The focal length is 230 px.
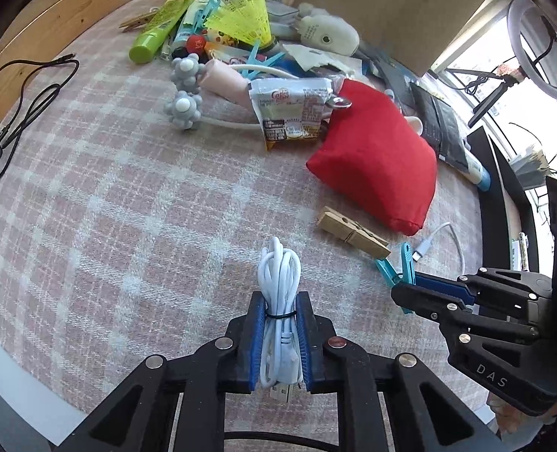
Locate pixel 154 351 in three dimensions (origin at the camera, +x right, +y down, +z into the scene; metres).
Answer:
(-0.085, 0.084, 0.123)

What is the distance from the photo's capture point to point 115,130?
0.500 ft

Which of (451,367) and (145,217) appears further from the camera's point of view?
(451,367)

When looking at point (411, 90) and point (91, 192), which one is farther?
point (411, 90)

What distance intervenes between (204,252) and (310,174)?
107 mm

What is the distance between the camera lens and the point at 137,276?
133mm

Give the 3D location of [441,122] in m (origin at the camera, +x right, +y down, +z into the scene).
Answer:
(0.238, -0.156, 0.253)

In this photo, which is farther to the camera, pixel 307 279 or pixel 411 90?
pixel 411 90

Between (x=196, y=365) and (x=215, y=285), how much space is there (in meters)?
0.089

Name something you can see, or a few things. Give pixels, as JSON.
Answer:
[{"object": "yellow plastic shuttlecock", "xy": [244, 14]}, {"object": "green tube", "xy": [154, 33]}, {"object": "crumpled printed sachet", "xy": [291, 111]}, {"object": "cream-coloured plush toy", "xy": [326, 33]}, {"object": "bundled white cable", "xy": [279, 279]}, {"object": "grey knobbly massage roller", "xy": [183, 104]}]

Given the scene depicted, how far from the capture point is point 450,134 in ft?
0.813

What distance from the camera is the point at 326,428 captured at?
136mm

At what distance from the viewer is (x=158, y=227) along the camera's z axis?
0.146 metres

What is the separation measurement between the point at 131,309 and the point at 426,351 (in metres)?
0.274

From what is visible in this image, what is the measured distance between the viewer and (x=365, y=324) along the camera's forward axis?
170 mm

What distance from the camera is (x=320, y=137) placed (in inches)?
8.06

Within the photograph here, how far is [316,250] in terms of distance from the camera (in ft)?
0.572

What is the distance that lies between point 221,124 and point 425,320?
0.274 meters
